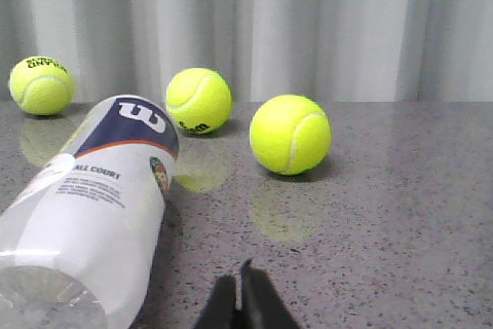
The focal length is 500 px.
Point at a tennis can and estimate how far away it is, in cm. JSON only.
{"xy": [77, 234], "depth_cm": 20.3}
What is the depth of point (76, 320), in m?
0.20
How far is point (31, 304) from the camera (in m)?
0.20
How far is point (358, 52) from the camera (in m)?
0.64
